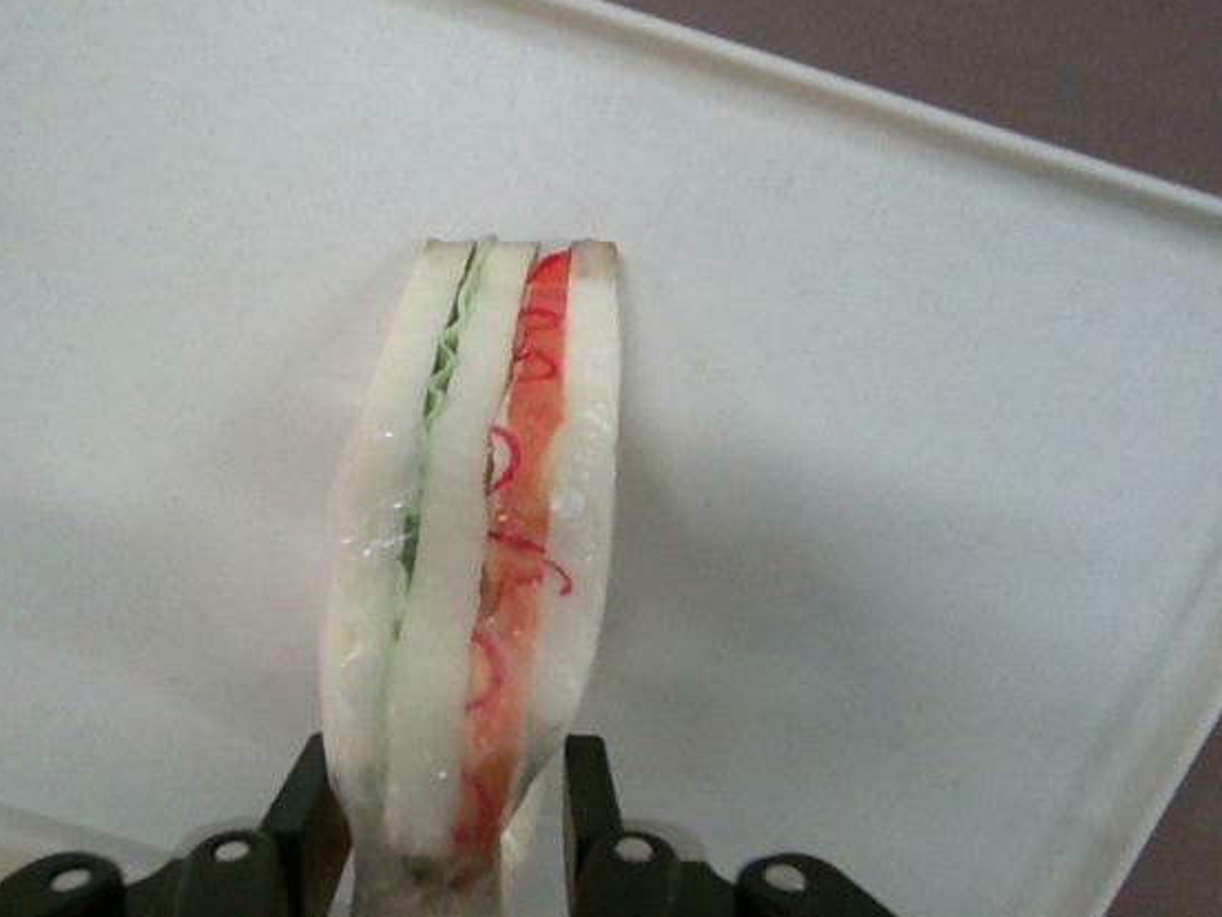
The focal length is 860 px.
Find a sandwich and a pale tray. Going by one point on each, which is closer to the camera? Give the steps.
Sandwich: pixel (477, 559), depth ≈ 13.9 cm
Pale tray: pixel (917, 402), depth ≈ 20.6 cm
Depths: 13.9 < 20.6
Closer: sandwich
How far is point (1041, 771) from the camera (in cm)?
22.9
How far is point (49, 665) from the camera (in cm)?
23.8
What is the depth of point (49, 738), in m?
0.244
